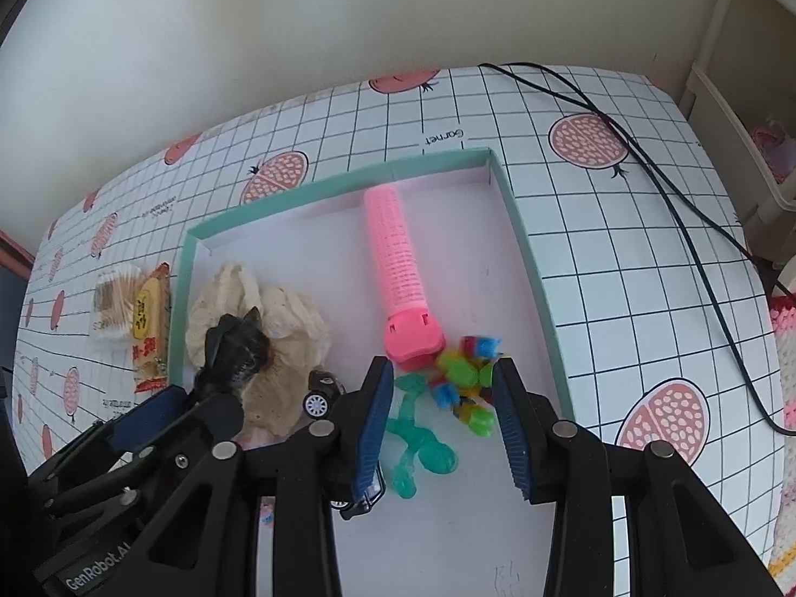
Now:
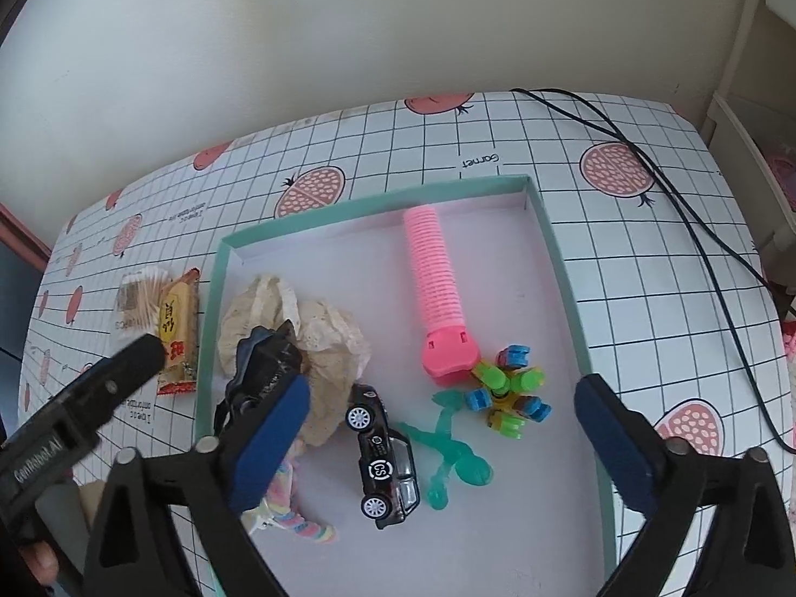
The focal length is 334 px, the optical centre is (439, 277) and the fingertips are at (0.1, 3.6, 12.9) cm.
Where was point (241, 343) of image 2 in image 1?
[209, 333]
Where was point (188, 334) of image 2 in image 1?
[159, 329]
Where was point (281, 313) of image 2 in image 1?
[244, 302]
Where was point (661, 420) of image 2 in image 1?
[641, 401]
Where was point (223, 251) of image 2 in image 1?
[190, 243]
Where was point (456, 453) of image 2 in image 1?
[419, 439]
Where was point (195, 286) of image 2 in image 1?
[166, 281]
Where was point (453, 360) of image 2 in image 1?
[415, 344]
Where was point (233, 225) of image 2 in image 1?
[202, 216]
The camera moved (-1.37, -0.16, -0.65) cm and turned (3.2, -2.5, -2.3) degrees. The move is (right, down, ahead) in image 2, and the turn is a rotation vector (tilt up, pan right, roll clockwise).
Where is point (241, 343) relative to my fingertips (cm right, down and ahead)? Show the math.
Same point in image 1: (209, 333)
Lens distortion: too large to triangulate
Depth ≈ 13.5 cm
Right of the camera ≈ -9.4 cm
Down from the camera ≈ 3.1 cm
From the fingertips = (right, down, depth) − fingertips = (-9.4, 3.1, 13.5) − (0.1, 3.6, 12.9) = (-9.5, -0.5, 0.6) cm
Is that point where the fingertips would close? no
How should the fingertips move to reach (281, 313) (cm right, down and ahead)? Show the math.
Same point in image 1: (244, 302)
Lens distortion: too large to triangulate
Depth ≈ 16.1 cm
Right of the camera ≈ -8.4 cm
Down from the camera ≈ 1.9 cm
From the fingertips = (right, down, depth) − fingertips = (-8.4, 1.9, 16.1) − (0.1, 3.6, 12.9) = (-8.5, -1.7, 3.2) cm
Is that point where the fingertips would close? no
